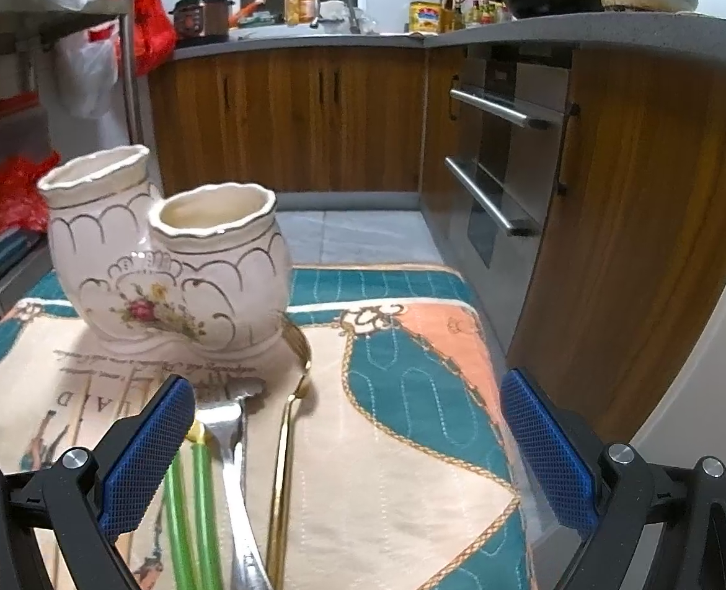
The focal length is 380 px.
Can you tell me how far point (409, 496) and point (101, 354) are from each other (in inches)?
9.17

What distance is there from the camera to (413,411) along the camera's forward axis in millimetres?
215

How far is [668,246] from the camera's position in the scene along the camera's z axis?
0.32m

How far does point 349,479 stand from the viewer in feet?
0.58

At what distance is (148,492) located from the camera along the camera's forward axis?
73mm

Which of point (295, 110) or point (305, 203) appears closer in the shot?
point (295, 110)

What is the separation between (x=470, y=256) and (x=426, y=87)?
82.8cm

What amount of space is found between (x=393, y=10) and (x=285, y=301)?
2.03 m

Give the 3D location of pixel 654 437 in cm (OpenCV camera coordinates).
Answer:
(23.5, 11.9, 22.6)

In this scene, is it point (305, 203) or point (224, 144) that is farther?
point (305, 203)

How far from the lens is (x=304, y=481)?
17.6 centimetres

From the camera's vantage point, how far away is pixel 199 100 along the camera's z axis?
1363 mm

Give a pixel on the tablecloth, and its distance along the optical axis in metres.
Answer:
(411, 455), 0.190 metres

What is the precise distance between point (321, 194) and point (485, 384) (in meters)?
1.54

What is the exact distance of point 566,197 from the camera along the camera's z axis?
536 mm

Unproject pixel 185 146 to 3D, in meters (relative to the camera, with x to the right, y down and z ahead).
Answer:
(-0.788, -0.654, 1.476)

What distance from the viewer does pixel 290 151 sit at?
1.53 meters

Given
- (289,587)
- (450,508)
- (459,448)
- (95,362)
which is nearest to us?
(289,587)
